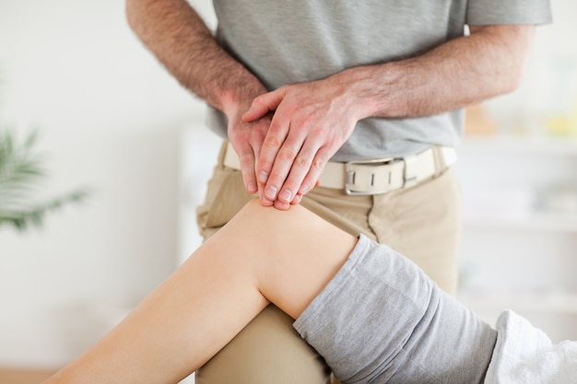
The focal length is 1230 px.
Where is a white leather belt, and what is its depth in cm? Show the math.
Location: (376, 170)
Edge pixels: (225, 165), (453, 163)
Apparent size = √((453 - 225)² + (165 - 163)²) = 228 px
Real size ≈ 33.4 cm
Distance from the camera = focal length × real size / apparent size = 1230 × 33.4 / 228 = 180.2 cm
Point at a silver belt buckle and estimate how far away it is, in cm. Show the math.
Location: (353, 175)
Edge pixels: (345, 187), (399, 159)
Apparent size = √((399 - 345)² + (187 - 159)²) = 61 px
Real size ≈ 8.8 cm
Distance from the camera = focal length × real size / apparent size = 1230 × 8.8 / 61 = 177.4 cm
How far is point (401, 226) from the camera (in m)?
1.810
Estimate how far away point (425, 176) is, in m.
1.840
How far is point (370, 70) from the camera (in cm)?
173.7
